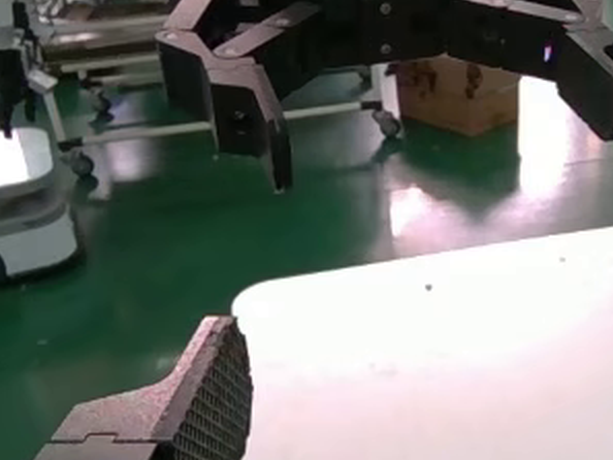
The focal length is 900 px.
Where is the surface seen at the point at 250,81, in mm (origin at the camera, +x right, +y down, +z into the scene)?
(-16, -46, 290)

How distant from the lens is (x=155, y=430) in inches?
4.67

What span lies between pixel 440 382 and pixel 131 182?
2.43 meters

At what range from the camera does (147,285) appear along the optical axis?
2.53 metres

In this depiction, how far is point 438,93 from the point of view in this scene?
3.33 meters

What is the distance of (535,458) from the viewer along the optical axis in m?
0.71

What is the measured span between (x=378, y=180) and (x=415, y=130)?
41.8cm

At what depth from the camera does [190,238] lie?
2740 mm

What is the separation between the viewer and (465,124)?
3256 mm

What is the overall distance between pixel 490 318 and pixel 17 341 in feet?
5.64

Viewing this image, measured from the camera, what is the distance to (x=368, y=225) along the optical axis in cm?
267.9

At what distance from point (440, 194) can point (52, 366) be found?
1231 millimetres

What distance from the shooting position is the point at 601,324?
2.841 feet

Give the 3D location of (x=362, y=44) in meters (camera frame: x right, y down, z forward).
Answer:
(0.023, -0.071, 0.351)

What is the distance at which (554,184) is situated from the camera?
275.6 centimetres

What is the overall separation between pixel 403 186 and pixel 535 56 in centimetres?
256.3

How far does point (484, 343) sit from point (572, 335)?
0.293ft

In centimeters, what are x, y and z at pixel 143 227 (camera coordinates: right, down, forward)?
(-47.2, -0.1, 284.5)
